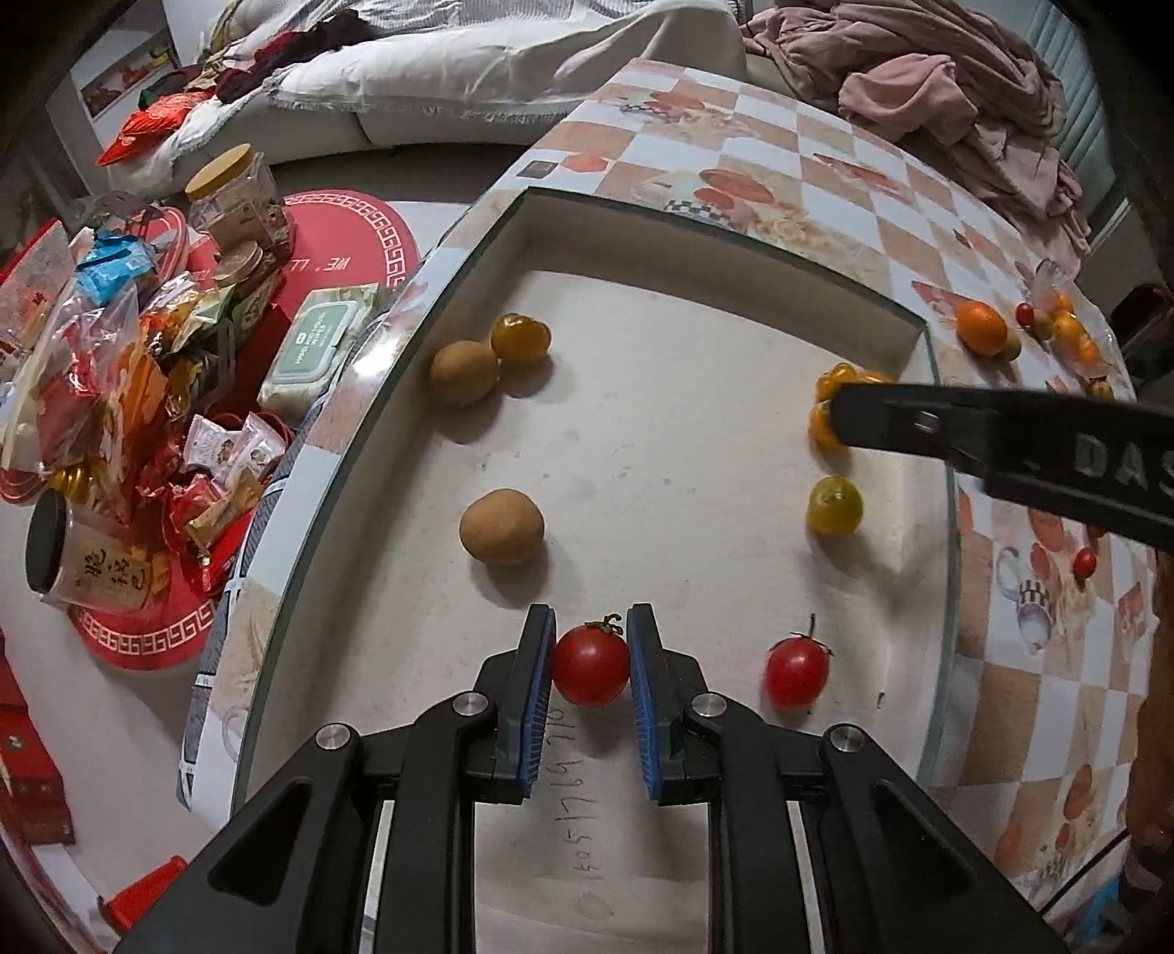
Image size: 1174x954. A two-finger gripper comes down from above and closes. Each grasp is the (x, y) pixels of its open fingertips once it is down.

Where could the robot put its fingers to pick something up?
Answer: [[441, 568], [572, 507]]

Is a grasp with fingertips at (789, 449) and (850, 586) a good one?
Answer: Yes

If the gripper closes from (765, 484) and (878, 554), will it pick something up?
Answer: Yes

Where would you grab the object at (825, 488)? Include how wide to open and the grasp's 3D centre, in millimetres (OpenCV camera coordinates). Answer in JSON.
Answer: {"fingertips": [[798, 466], [855, 563]], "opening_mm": 44, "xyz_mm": [90, 5, 157]}

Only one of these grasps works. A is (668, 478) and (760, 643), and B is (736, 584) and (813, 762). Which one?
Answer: B

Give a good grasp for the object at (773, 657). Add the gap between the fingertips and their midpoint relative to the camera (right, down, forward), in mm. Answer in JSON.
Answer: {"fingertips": [[778, 739], [786, 607]], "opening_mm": 46, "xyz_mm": [65, 58, 135]}

